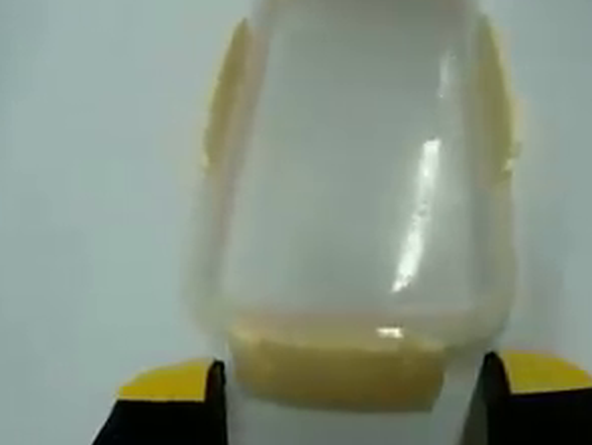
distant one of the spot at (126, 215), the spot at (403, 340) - the spot at (126, 215)
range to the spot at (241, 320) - 142mm
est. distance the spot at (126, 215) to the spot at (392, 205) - 108mm
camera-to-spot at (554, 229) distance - 133mm
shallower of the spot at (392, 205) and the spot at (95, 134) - the spot at (392, 205)
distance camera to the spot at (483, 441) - 112mm
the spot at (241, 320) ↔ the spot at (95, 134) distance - 120mm
